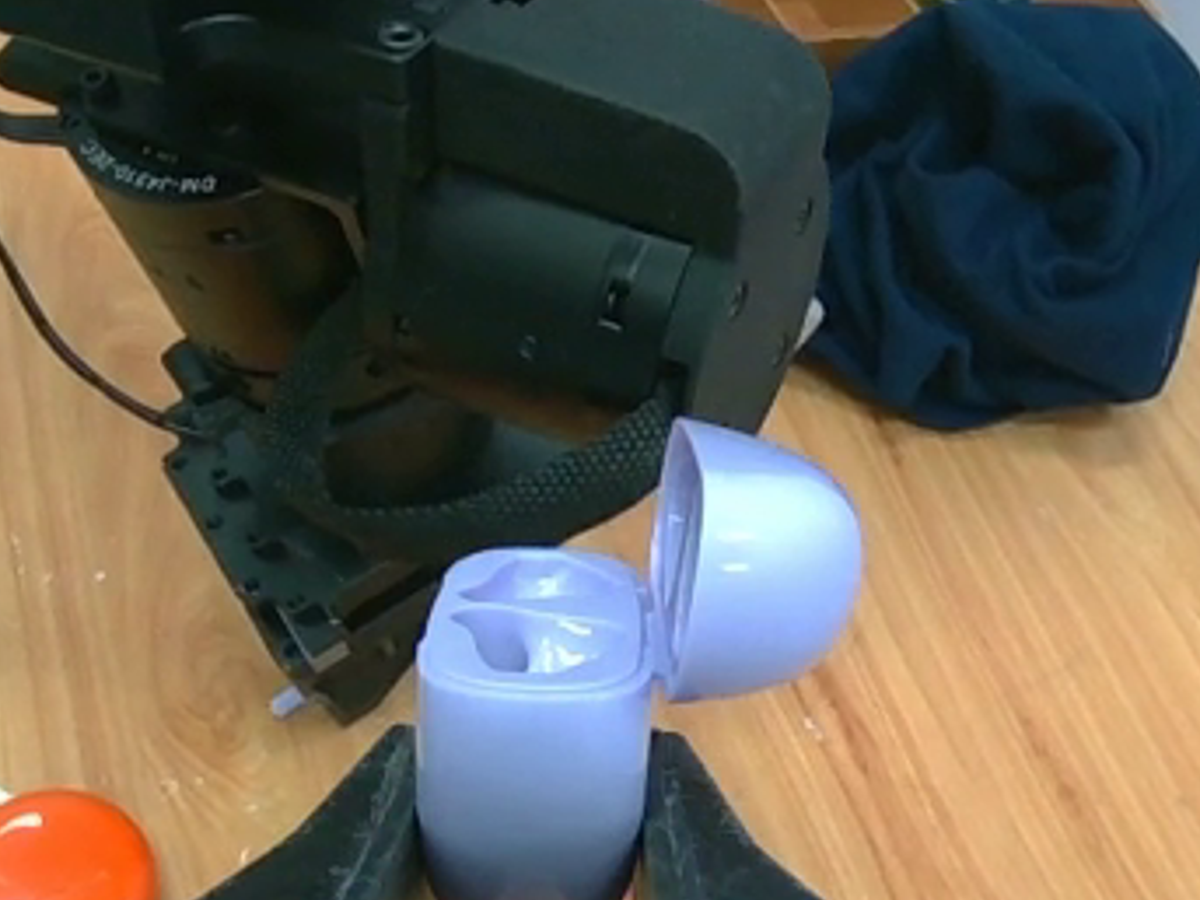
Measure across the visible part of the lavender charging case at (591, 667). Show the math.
Physical size ≈ 4.8 cm
Edge pixels: (428, 866), (775, 445)
Size in the image = √((775 - 428)² + (866 - 445)²) = 546 px
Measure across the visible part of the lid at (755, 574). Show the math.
Physical size ≈ 2.2 cm
Edge pixels: (755, 439), (755, 688)
Size in the image = 688 - 439 = 249 px
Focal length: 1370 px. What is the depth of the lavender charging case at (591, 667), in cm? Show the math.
Distance = focal length × physical size / size in the image = 1370 × 4.8 / 546 = 12.0 cm
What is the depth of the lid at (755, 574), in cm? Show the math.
Distance = focal length × physical size / size in the image = 1370 × 2.2 / 249 = 12.1 cm
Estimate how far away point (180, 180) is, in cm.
21.7
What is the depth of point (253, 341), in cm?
25.0
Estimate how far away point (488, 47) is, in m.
0.19
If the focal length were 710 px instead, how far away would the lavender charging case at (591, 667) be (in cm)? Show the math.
Distance = focal length × physical size / size in the image = 710 × 4.8 / 546 = 6.2 cm
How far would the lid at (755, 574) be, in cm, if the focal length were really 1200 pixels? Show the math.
Distance = focal length × physical size / size in the image = 1200 × 2.2 / 249 = 10.6 cm
